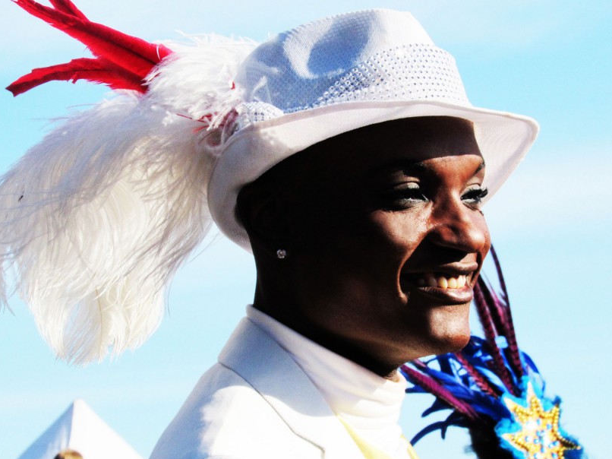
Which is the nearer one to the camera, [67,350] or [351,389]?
[351,389]

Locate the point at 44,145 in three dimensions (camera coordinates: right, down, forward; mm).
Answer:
(-589, -189, 2517)

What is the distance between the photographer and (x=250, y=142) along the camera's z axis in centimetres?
224

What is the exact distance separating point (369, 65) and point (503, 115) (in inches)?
15.8

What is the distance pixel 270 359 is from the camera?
86.1 inches

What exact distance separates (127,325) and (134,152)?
52cm

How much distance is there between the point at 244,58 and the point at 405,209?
61 centimetres

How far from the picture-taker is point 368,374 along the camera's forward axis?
2237mm

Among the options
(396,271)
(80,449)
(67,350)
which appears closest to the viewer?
(396,271)

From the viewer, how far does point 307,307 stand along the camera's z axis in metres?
2.22

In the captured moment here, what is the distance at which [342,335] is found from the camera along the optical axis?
221 centimetres

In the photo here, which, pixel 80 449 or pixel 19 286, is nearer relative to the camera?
pixel 19 286

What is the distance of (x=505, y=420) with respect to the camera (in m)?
4.18

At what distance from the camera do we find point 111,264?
8.53 feet

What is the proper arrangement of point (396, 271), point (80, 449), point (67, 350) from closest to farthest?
1. point (396, 271)
2. point (67, 350)
3. point (80, 449)

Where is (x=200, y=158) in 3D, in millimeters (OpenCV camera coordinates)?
(-228, -154, 2425)

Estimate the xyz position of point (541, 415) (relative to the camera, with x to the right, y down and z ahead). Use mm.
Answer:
(892, 704, 4259)

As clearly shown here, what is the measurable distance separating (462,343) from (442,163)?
0.36 metres

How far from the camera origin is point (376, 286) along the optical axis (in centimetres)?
216

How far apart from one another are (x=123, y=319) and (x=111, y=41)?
2.20ft

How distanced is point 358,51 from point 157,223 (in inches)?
23.7

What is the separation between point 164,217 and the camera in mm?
2502
